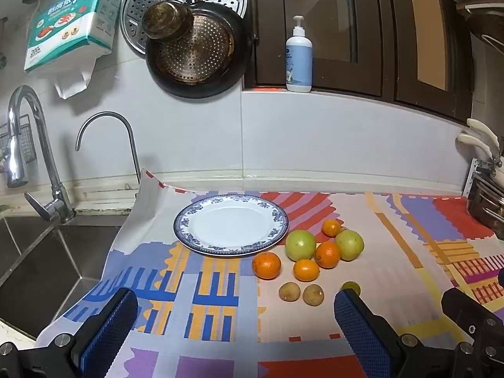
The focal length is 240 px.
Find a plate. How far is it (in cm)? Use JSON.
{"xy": [233, 223], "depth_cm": 46.8}
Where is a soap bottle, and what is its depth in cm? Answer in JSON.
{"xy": [297, 46], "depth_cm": 39.8}
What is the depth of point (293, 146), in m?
0.519
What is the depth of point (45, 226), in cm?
52.0
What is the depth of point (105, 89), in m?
0.457
